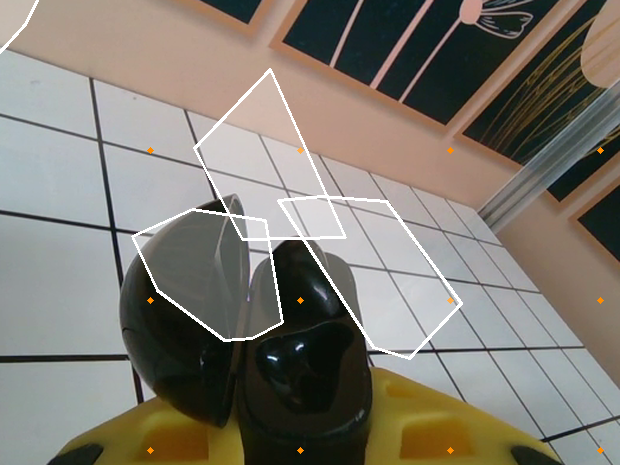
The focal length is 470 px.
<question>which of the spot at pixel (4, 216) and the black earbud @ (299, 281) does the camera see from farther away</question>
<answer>the spot at pixel (4, 216)</answer>
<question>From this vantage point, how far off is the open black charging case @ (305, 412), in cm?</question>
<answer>6.8 centimeters</answer>
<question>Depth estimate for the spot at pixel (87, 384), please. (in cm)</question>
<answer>23.8 centimeters</answer>
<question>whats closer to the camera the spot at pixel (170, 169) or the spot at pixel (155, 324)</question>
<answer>the spot at pixel (155, 324)</answer>
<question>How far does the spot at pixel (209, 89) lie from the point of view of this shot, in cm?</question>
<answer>49.6 centimeters</answer>
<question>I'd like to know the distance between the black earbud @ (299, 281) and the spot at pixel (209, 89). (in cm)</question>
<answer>45.6 centimeters</answer>
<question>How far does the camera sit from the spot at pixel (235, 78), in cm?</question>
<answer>49.9 centimeters</answer>
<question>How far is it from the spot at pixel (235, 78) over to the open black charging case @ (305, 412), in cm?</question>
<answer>47.9 centimeters</answer>
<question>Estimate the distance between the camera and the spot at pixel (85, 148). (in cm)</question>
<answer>36.3 centimeters</answer>
